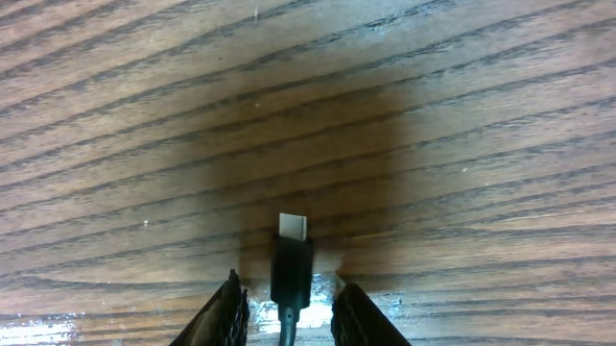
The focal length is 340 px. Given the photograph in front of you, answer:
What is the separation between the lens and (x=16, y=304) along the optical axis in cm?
11.2

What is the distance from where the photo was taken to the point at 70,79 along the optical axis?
9.3 centimetres

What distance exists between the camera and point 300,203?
0.10 meters

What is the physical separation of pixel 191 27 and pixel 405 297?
9.7 centimetres

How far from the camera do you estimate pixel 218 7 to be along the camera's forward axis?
0.284ft

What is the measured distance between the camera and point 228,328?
6.9cm

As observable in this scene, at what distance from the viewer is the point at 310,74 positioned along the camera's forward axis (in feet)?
0.29

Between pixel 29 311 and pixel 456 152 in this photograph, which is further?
pixel 29 311

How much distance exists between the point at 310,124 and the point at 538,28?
60 millimetres

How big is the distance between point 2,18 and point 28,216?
5.8 centimetres

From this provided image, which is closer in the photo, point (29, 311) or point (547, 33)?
point (547, 33)

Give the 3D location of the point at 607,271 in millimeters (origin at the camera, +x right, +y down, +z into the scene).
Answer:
(83, 27, 95)

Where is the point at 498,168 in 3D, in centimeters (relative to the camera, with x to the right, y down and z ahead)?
(5.1, -0.1, 9.1)

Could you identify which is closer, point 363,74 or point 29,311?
point 363,74

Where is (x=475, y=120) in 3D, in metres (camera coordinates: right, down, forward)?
(0.043, -0.014, 0.088)

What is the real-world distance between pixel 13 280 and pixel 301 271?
0.10 m

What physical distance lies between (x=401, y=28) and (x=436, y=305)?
79 millimetres

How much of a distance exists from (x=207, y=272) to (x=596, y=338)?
117mm

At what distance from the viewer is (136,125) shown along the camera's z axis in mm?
95

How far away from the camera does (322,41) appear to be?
87 millimetres

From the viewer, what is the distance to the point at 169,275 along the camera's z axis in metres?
0.10
